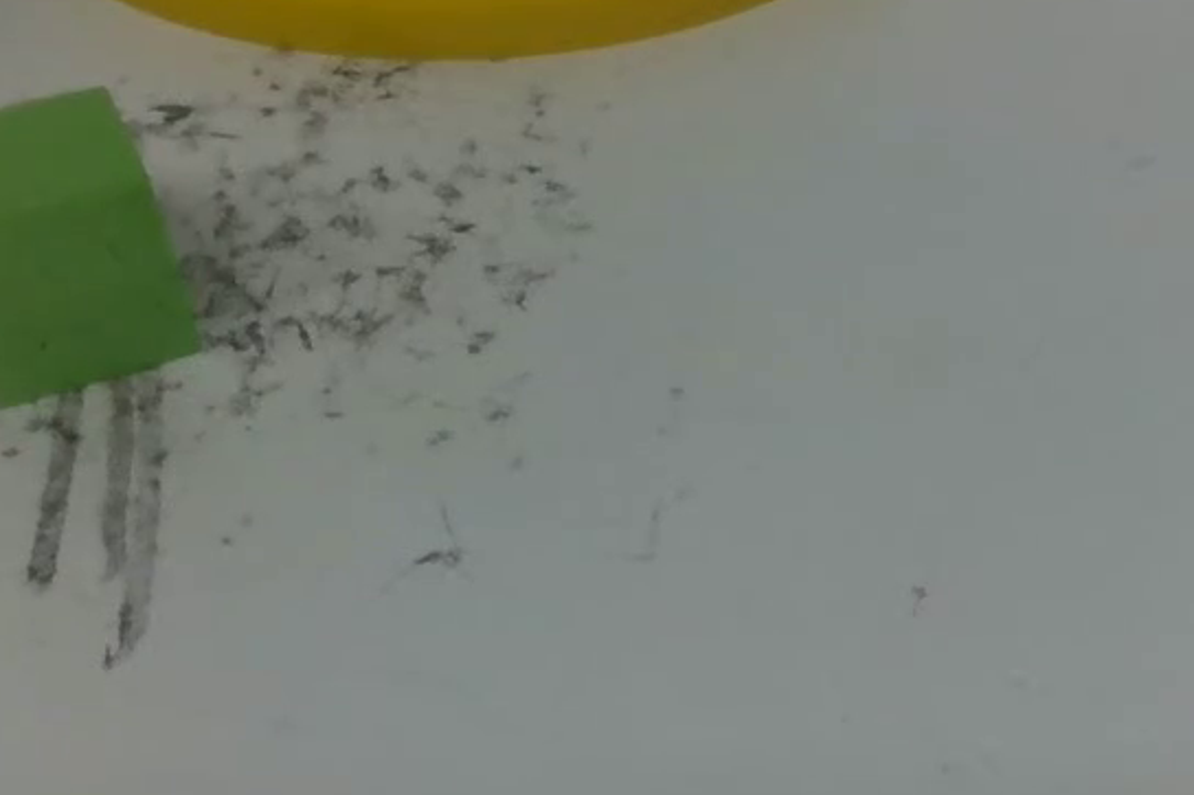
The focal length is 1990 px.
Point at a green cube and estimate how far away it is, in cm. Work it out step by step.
Pixel: (36, 200)
Endpoints: (4, 108), (95, 381)
Span in pixels = √((95 - 4)² + (381 - 108)²) = 288 px
Real span ≈ 4.6 cm
Depth = focal length × real span / span in pixels = 1990 × 4.6 / 288 = 31.8 cm
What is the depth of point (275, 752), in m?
0.272
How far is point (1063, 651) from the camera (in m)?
0.283
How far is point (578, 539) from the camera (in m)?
0.301
